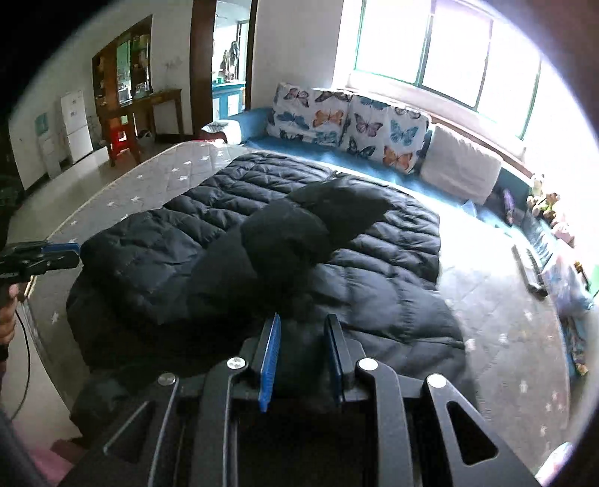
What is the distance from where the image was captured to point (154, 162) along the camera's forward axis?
493 millimetres

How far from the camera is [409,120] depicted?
1.43 meters

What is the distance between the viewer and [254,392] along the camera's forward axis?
0.07 metres

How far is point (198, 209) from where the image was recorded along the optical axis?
0.30 meters

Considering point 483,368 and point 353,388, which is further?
point 483,368

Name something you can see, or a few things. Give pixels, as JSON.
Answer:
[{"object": "black coat", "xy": [262, 255]}, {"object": "mattress", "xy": [498, 315]}]

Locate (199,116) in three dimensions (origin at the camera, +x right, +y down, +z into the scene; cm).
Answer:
(-137.8, -189.8, 252.5)

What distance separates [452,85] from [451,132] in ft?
3.76

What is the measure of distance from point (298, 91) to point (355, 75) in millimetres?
1088

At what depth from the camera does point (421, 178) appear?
1548 mm

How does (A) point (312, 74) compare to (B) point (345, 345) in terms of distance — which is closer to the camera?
(B) point (345, 345)

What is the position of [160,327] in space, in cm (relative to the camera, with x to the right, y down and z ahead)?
(-10.8, 5.5, 14.9)

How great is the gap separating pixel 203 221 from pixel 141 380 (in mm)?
210

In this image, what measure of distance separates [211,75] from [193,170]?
9.749 feet

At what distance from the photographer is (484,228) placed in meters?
0.41

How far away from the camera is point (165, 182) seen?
410 mm

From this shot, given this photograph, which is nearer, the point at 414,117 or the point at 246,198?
the point at 246,198

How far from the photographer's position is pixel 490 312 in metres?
0.25
